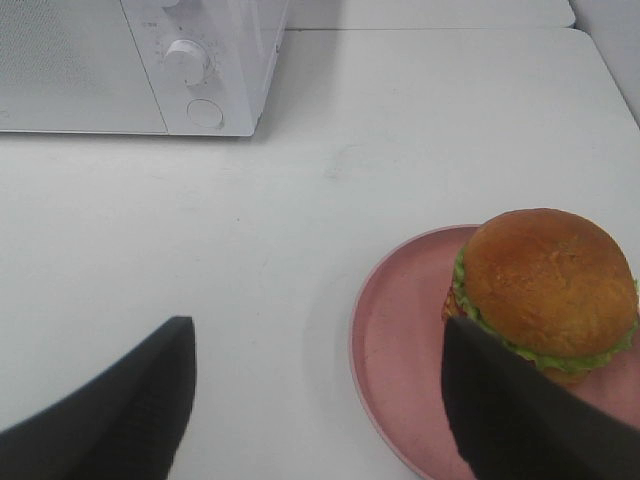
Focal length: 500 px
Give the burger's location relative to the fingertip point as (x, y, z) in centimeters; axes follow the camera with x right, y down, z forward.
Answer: (13.0, 0.3, 16.4)
